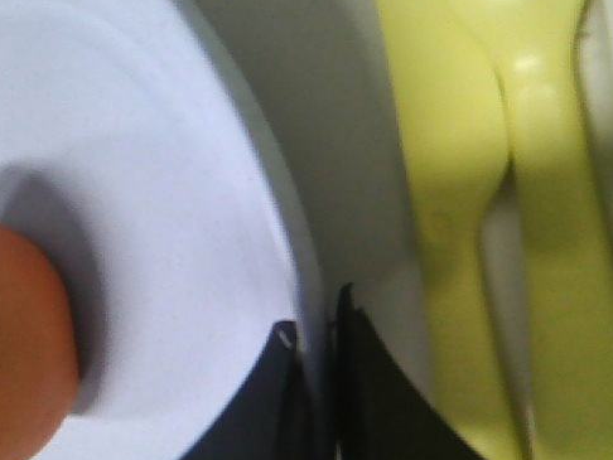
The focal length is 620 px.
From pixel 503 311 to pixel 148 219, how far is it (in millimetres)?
84

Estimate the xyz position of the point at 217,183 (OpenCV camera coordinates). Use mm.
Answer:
(-19, -10, 135)

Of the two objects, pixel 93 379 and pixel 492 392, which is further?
pixel 93 379

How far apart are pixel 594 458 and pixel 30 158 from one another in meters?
0.149

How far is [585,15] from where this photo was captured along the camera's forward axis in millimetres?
101

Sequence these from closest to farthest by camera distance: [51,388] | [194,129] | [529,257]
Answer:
1. [529,257]
2. [194,129]
3. [51,388]

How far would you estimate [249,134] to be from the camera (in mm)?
128

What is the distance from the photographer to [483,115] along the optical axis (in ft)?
0.375

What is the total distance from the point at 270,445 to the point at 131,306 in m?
0.095

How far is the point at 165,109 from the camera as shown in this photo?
0.138m

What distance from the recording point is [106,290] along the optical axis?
0.164 m

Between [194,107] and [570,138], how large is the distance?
2.96 inches

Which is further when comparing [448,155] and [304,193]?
[304,193]

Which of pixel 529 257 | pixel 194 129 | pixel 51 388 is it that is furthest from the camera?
pixel 51 388

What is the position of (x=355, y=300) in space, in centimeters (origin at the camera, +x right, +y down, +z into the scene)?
(1.1, 1.6, 14.1)

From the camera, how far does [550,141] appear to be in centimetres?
10.8

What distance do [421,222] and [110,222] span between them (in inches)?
3.14

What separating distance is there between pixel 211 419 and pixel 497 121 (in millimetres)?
95

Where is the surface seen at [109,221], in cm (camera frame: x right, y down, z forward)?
(-5.0, -0.2, 15.8)

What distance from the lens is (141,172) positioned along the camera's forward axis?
0.148 m

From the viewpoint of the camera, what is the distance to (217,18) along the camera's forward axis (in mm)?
154

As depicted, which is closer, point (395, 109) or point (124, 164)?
point (395, 109)

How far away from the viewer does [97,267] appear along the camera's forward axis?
0.164m
